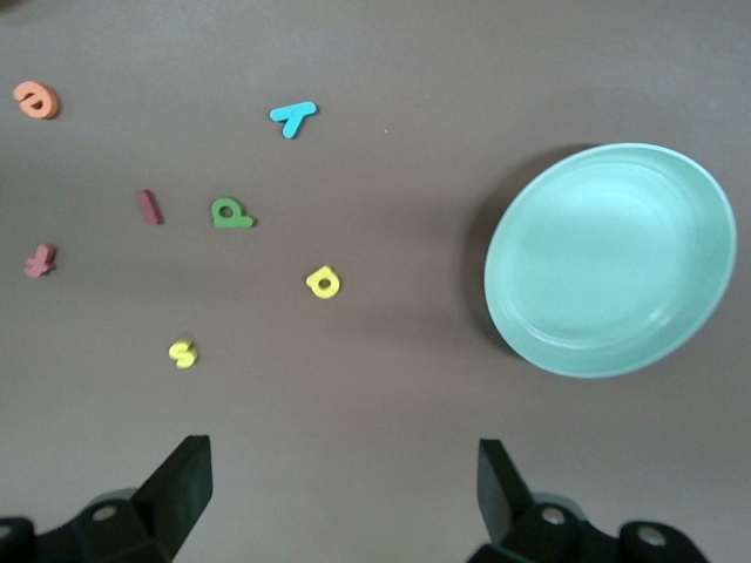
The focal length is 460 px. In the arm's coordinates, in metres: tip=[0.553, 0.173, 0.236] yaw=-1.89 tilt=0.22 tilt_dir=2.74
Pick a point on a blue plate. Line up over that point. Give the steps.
Blue plate: pixel (611, 255)
Going straight down, the gripper lands at: (367, 260)
Error right in the image: about 0.206 m
Error up in the image: about 0.006 m
Image right, in the arm's axes = (cos(yaw), sin(yaw)) = (cos(-1.89), sin(-1.89)) = (-0.314, -0.949)
Image up, in the arm's axes = (-sin(yaw), cos(yaw)) = (0.949, -0.314)
Move = error right * image right + error up * image up = 0.206 * (-0.314, -0.949) + 0.006 * (0.949, -0.314) = (-0.059, -0.197) m
New position = tip + move = (0.553, 0.173) + (-0.059, -0.197) = (0.494, -0.024) m
Length of the move = sqrt((-0.059)^2 + (-0.197)^2) = 0.206 m
Lined up before moving (within 0.02 m)? 0.206 >= 0.02, so no
